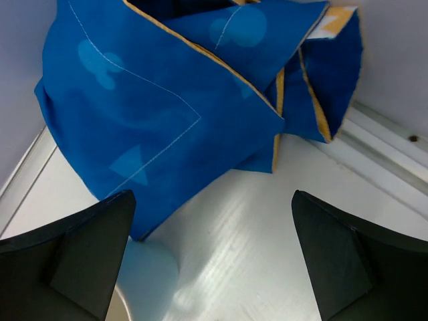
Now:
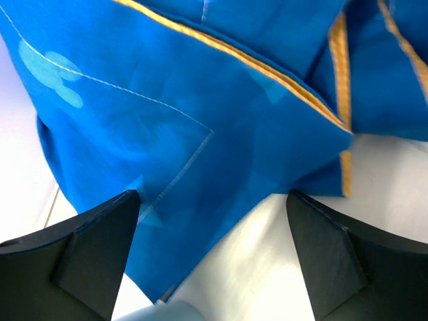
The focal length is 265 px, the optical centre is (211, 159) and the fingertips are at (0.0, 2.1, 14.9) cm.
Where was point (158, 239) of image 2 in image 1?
[144, 195]
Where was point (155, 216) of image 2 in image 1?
[144, 176]
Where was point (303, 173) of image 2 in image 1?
[252, 154]
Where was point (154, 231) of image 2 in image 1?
[141, 188]
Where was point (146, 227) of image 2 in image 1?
[135, 184]
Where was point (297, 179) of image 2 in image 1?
[246, 157]
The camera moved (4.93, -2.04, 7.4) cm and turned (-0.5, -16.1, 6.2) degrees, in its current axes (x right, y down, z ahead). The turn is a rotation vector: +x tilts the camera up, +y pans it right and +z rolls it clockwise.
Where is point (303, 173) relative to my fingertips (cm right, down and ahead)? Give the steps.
Same point in image 1: (252, 154)
Lens distortion: small
Corrected for the turn = (252, 154) rotated by (0.5, 16.1, -6.2) degrees = (333, 142)
Shift in y = 142 - 173 = -31 px
Pixels from centre = 142 - 159 = -17 px
Depth = (focal length * move down - pixels from centre * move ahead) / shift = (265 * (-2.04) - (-17) * 7.4) / (-31) = (-540.6 - (-125.8)) / (-31) = -414.8 / (-31) = 13.4 cm
Right of the camera = (x - centre x) * depth / focal length = (303 - 211) * 13.4 / 265 = 4.7 cm
Down from the camera = (y - centre y) * depth / focal length = (173 - 159) * 13.4 / 265 = 0.7 cm
Offset = (right, down, depth) - fingertips = (4.7, 0.7, 13.4) - (0.0, 2.1, 14.9) = (4.7, -1.4, -1.5) cm
Between the fingers? no
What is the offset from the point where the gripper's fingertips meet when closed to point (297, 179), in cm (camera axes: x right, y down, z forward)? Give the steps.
Same point in image 1: (246, 157)
Lens distortion: small
Corrected for the turn = (246, 157) rotated by (0.5, 16.1, -6.2) degrees = (326, 146)
Shift in y = 146 - 179 = -33 px
Pixels from centre = 146 - 159 = -13 px
Depth = (focal length * move down - pixels from centre * move ahead) / shift = (265 * (-2.04) - (-13) * 7.4) / (-33) = (-540.6 - (-96.2)) / (-33) = -444.4 / (-33) = 13.5 cm
Right of the camera = (x - centre x) * depth / focal length = (297 - 211) * 13.5 / 265 = 4.4 cm
Down from the camera = (y - centre y) * depth / focal length = (179 - 159) * 13.5 / 265 = 1.0 cm
Offset = (right, down, depth) - fingertips = (4.4, 1.0, 13.5) - (0.0, 2.1, 14.9) = (4.4, -1.1, -1.4) cm
Between the fingers? maybe
